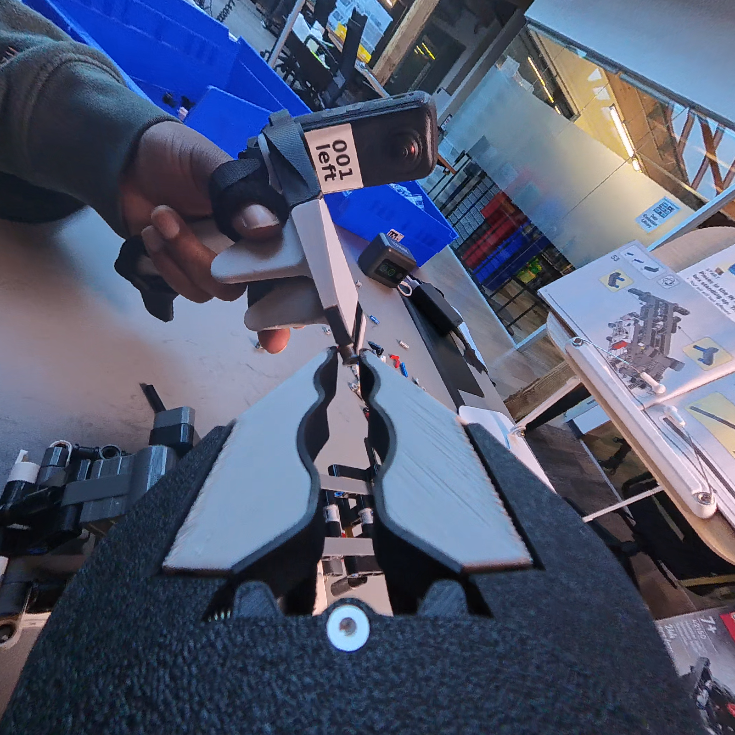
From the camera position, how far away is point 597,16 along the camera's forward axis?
14.760 ft

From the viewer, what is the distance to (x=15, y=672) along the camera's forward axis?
0.400 feet

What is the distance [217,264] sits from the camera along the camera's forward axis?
17.0 centimetres

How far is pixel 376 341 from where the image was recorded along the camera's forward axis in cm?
48.8

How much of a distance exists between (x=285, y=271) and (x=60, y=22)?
423 millimetres

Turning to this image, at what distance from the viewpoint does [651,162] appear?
154.43 inches

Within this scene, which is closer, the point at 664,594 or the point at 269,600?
the point at 269,600

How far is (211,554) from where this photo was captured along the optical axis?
0.06 meters

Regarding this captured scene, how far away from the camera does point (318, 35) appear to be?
224.0 cm

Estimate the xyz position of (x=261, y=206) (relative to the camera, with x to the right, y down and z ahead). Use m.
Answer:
(-0.050, -0.072, 0.171)

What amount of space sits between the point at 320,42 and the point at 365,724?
113.85 inches

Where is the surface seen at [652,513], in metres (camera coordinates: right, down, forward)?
(1.444, 0.765, 1.920)

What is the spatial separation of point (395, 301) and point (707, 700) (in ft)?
1.86

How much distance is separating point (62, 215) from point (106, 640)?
328mm

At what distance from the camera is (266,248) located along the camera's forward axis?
171 mm

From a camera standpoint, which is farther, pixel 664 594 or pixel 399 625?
pixel 664 594

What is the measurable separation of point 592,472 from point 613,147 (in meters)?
3.41

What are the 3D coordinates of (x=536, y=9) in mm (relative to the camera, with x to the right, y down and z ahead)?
(2093, -4486, 5119)

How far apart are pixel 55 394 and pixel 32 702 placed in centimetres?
19.7

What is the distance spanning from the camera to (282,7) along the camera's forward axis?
2.40m
